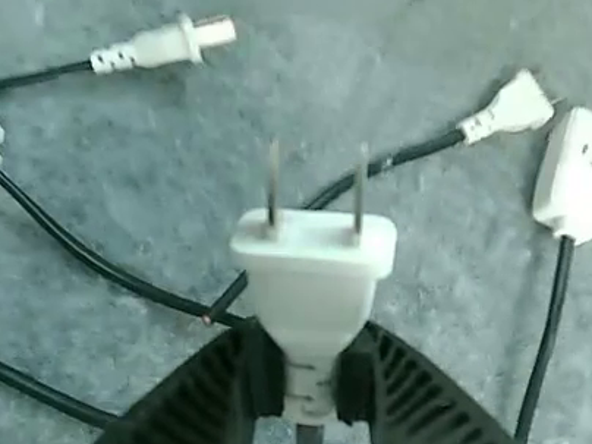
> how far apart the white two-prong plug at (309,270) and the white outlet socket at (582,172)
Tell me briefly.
Approximately 18.2 centimetres.
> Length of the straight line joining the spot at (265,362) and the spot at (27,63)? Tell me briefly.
~17.9 centimetres
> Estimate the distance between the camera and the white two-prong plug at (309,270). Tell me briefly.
Somewhere near 10.3 centimetres.
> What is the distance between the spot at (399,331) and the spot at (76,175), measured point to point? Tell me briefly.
That's roughly 12.6 centimetres.
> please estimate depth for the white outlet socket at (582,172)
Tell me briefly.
Depth: 24.7 centimetres.
